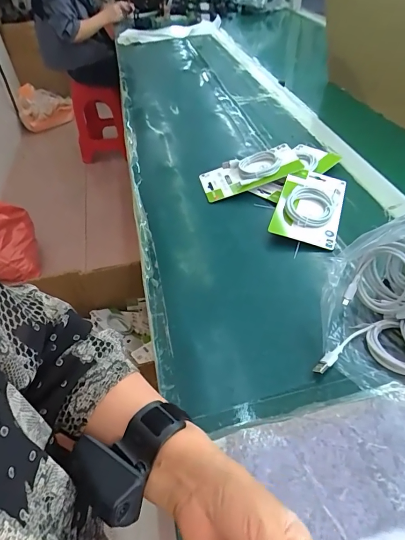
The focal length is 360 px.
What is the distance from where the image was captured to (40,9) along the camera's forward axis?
1741mm

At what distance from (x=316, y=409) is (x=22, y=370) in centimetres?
27.9

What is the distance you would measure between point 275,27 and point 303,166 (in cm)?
158.6

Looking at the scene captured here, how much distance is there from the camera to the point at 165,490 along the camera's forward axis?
27.0 centimetres

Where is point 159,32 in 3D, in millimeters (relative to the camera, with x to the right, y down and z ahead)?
(-198, -1095, 1670)

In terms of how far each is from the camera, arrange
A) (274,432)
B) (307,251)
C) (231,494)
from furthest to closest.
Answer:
(307,251) > (274,432) > (231,494)

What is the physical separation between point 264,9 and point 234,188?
1.732m

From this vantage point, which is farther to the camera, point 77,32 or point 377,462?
point 77,32

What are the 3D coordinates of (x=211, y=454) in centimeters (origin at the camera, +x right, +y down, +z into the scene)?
(0.6, 13.5, 26.5)

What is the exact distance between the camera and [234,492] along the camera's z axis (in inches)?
9.42

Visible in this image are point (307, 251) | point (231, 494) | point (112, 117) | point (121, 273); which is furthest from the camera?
point (112, 117)

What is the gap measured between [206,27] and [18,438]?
6.568 feet

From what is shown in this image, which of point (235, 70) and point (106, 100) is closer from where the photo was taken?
point (235, 70)

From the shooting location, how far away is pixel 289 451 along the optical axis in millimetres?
339

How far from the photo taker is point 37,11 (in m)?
1.752

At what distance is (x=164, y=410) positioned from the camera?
29.7cm

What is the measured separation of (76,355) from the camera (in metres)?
0.322

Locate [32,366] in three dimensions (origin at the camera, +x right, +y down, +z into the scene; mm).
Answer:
(-143, 81, 303)

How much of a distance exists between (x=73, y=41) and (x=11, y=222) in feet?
3.229

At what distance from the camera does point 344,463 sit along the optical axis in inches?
12.92

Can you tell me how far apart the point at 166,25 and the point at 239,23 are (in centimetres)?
44.3

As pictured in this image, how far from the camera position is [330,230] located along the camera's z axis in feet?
1.809
